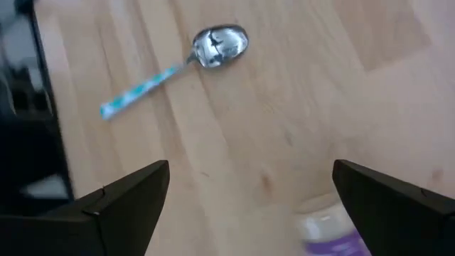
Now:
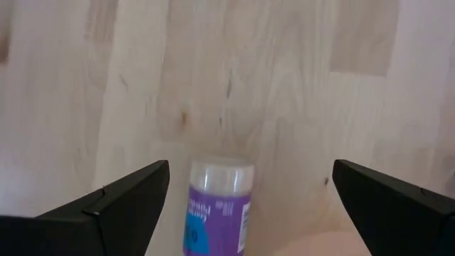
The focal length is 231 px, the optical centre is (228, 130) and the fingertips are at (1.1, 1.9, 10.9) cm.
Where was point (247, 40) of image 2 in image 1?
[281, 94]
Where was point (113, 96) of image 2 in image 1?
[204, 190]
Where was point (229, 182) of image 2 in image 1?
[335, 222]
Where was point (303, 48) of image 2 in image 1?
[331, 71]
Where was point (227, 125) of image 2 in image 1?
[304, 168]
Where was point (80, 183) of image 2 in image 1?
out of view
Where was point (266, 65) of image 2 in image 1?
[309, 105]
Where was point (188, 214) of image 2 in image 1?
out of view
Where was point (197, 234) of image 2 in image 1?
out of view
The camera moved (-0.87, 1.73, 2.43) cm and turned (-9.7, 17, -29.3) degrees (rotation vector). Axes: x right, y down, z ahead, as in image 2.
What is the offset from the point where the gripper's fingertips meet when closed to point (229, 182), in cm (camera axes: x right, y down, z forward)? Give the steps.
Same point in image 1: (335, 222)
Lens distortion: small, but the point shifts too little to triangulate reliably
Depth ≈ 15.7 cm
Right of the camera = (x - centre x) · depth / focal length = (229 - 228) · 15.7 / 231 = 0.1 cm
Down from the camera = (y - centre y) · depth / focal length = (182 - 130) · 15.7 / 231 = 3.5 cm
Offset = (right, down, depth) - fingertips = (0.1, 3.5, 15.7) - (1.1, 1.9, 10.9) = (-1.0, 1.6, 4.8) cm
Would closing now pinch that exact spot? no
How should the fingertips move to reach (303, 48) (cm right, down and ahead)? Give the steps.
Same point in image 1: (331, 71)
Lens distortion: small
With the camera's turn undone = (331, 71) rotated by (9.7, -17, 29.3) degrees = (285, 76)
Parallax in y = 76 - 48 = 28 px
Pixels from centre = 76 - 130 = -54 px
Depth = (focal length · move down - pixels from centre · move ahead) / parallax = (231 · 1.73 - (-54) · 2.43) / 28 = (399.63 - (-131.22)) / 28 = 530.85 / 28 = 19.0 cm
Right of the camera = (x - centre x) · depth / focal length = (303 - 228) · 19.0 / 231 = 6.2 cm
Down from the camera = (y - centre y) · depth / focal length = (48 - 130) · 19.0 / 231 = -6.7 cm
Offset = (right, down, depth) - fingertips = (6.2, -6.7, 19.0) - (1.1, 1.9, 10.9) = (5.1, -8.6, 8.1) cm
Would closing now pinch that exact spot? no
